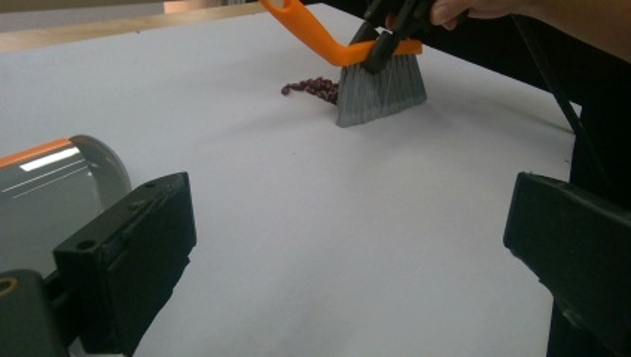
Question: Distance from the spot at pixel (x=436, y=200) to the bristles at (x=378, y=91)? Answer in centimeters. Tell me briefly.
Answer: Best guess: 14.2 cm.

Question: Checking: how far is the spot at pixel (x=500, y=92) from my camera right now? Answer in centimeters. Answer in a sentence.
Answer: The depth is 47.8 cm.

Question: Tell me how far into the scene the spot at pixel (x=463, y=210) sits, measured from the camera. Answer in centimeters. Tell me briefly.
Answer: Roughly 26.0 cm.

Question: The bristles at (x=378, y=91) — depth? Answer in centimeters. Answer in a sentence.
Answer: It's about 34.7 cm away.

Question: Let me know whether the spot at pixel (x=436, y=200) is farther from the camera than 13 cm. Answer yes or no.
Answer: Yes.

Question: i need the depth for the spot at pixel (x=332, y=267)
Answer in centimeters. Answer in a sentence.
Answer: It's roughly 19.8 cm from the lens.

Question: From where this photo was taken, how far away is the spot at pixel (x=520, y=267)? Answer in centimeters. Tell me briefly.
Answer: Somewhere near 22.5 cm.

